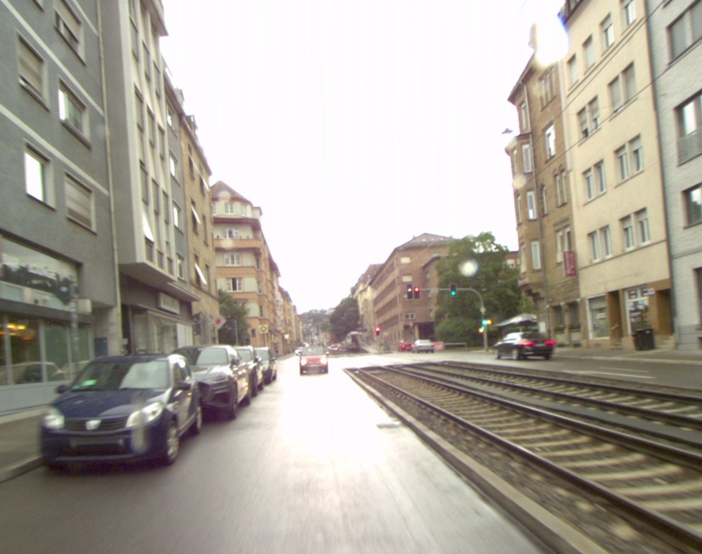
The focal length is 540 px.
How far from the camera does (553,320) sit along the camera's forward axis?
37.5 m

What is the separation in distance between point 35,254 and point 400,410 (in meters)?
10.0

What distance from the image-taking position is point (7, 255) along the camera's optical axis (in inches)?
467

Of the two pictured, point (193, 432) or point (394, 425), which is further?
point (394, 425)

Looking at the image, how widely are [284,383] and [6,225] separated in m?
13.7

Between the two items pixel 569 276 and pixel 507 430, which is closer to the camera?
pixel 507 430

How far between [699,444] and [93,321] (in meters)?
14.7

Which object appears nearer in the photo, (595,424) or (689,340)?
(595,424)

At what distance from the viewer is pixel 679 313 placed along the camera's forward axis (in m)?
24.6

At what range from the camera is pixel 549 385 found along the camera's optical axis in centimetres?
1619

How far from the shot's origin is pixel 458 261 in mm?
74152

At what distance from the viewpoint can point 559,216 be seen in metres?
36.3

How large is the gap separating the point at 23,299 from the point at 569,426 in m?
12.4

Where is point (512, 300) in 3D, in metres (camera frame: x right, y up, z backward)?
(20.43, -3.37, -71.55)

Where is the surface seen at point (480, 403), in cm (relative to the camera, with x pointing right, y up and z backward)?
(308, -310, -1294)

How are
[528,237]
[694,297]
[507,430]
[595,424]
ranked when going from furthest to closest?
[528,237], [694,297], [507,430], [595,424]

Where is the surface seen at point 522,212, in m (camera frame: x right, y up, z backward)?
(12.01, 4.29, -40.28)

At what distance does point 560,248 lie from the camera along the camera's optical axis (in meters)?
36.4

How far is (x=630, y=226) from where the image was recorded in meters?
28.9

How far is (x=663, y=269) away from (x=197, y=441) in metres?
24.1

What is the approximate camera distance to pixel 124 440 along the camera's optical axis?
6236mm

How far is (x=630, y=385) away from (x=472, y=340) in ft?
186

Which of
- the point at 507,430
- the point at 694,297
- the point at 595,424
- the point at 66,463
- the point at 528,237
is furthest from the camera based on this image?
the point at 528,237
